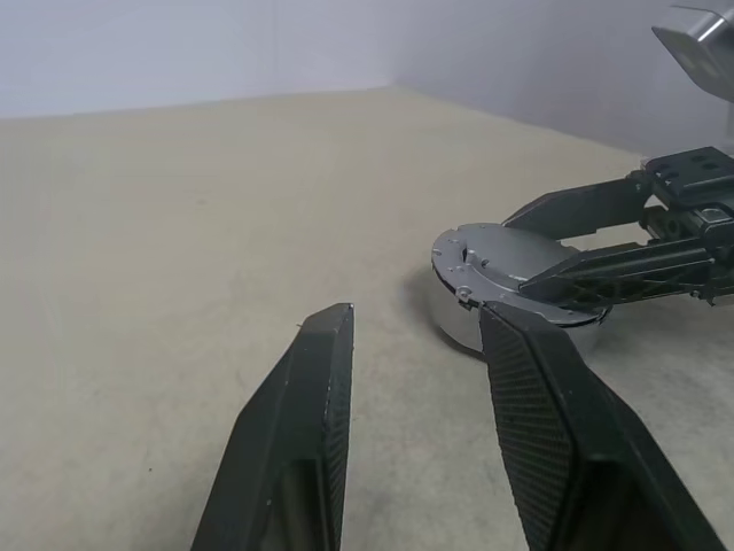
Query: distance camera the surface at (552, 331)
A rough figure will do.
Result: 3 inches
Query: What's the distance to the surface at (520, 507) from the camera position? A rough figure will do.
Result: 3 inches
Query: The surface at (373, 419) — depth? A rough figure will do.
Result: 7 inches
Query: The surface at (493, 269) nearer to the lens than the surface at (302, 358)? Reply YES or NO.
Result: NO
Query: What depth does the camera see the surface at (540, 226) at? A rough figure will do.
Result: 9 inches
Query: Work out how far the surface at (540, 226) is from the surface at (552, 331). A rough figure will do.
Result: 7 inches
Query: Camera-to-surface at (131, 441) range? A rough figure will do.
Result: 7 inches
